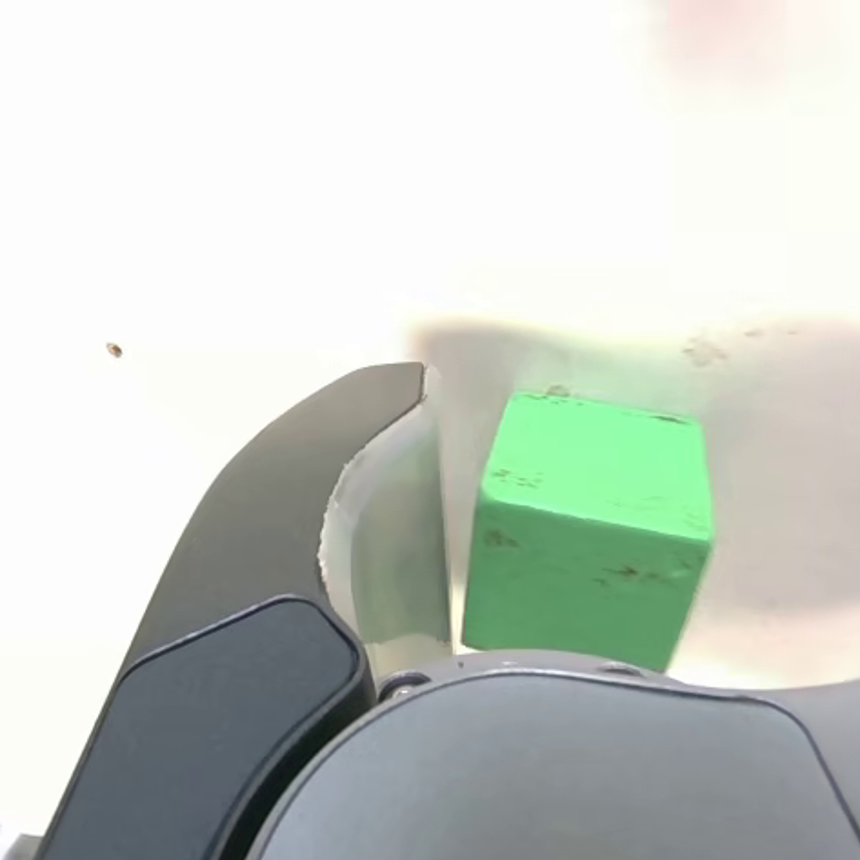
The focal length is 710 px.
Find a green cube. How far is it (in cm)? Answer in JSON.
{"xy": [591, 526], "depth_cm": 11.7}
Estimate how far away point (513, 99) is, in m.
0.123
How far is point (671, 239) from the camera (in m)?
0.129
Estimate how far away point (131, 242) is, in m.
0.161
